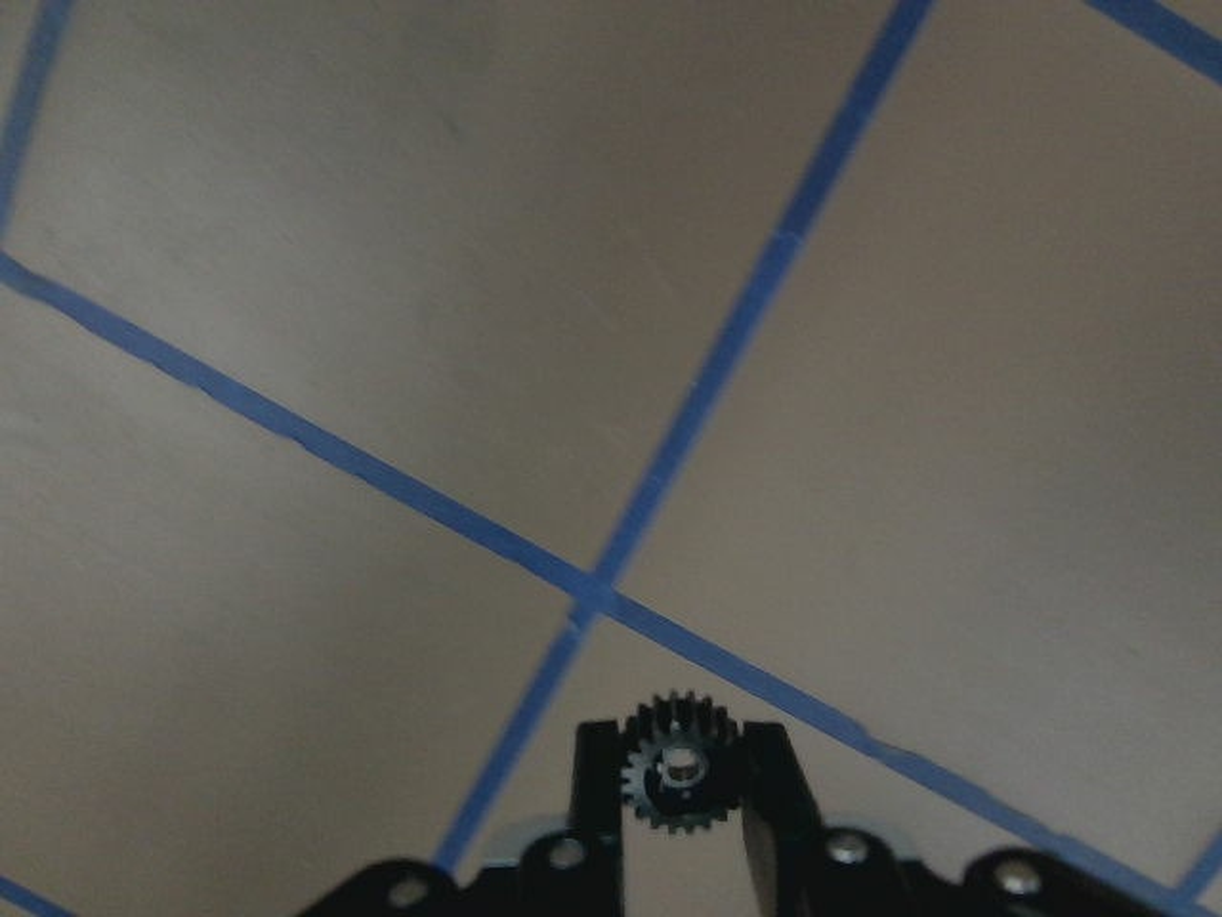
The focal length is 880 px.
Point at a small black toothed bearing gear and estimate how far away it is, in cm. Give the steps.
Location: (680, 768)
Edges: (680, 698), (680, 828)
Apparent size = 828 - 698 = 130 px
True size ~ 2.2 cm
Distance from the camera = focal length * true size / apparent size = 880 * 2.2 / 130 = 14.9 cm
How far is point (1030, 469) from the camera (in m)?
0.29
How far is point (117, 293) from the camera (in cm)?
30.3
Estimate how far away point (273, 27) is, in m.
0.28
